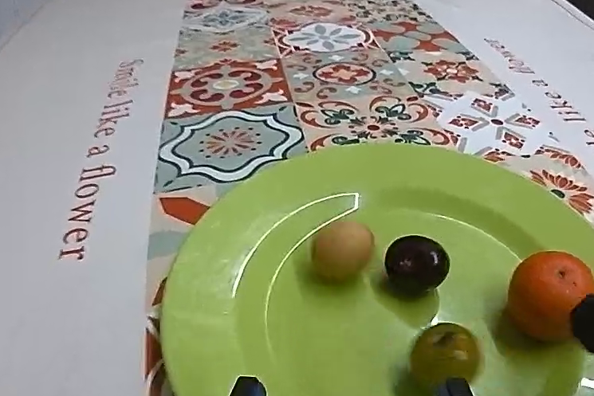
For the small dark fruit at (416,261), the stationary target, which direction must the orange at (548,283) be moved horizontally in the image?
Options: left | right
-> left
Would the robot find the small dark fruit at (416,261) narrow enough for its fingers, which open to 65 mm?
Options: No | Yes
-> Yes
